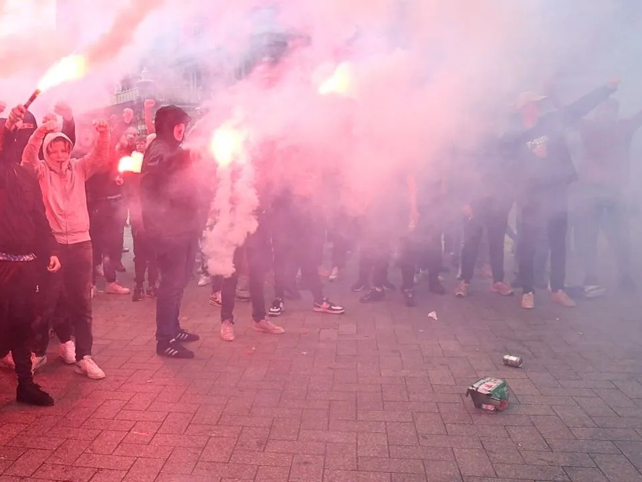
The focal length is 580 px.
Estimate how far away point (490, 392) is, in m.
3.717
